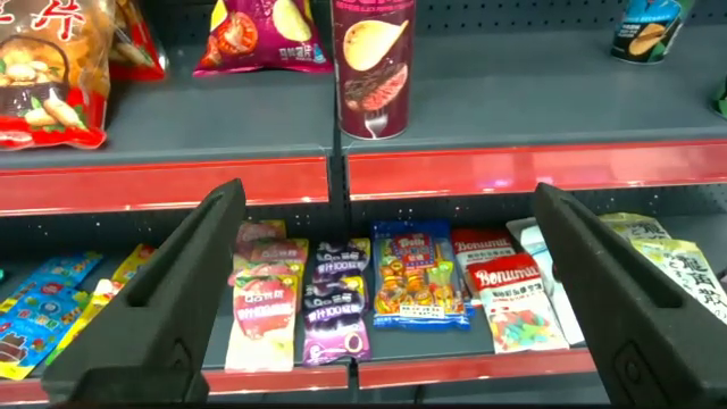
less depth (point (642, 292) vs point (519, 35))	point (642, 292)
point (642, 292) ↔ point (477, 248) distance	67.7 cm
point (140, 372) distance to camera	6.3 cm
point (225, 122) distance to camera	36.0 cm
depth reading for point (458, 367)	61.4 cm
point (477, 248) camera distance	73.5 cm
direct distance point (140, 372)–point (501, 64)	49.7 cm
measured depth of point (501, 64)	46.2 cm
